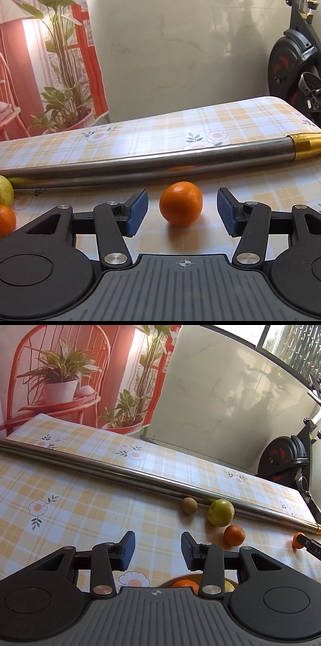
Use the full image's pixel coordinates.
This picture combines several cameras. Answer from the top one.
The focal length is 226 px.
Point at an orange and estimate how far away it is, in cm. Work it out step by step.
Location: (181, 203)
Edges: (165, 219), (199, 188)
Apparent span = √((199 - 165)² + (219 - 188)²) = 46 px
True span ≈ 3.8 cm
Depth = focal length × true span / apparent span = 226 × 3.8 / 46 = 18.7 cm
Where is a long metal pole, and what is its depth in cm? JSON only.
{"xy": [163, 163], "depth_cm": 22.5}
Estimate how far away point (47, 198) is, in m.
0.23
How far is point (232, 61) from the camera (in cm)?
127.3
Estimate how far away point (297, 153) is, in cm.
21.9
